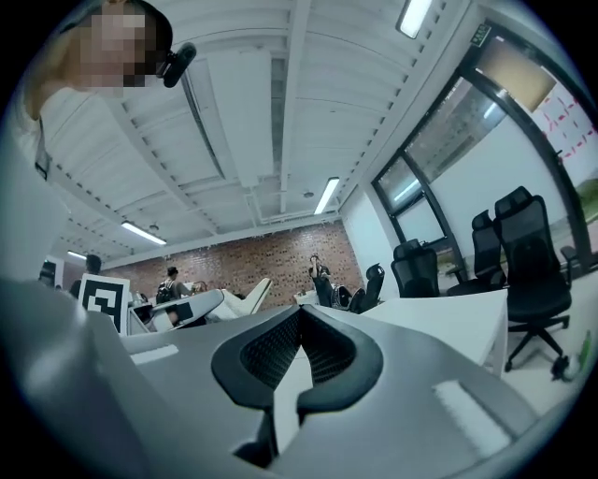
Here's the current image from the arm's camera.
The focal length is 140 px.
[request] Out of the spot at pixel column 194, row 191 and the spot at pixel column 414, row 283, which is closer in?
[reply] Closer: the spot at pixel column 414, row 283
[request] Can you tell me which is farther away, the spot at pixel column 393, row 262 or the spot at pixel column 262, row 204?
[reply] My answer is the spot at pixel column 262, row 204.
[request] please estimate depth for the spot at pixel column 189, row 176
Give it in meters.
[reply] Looks like 1.71 m.
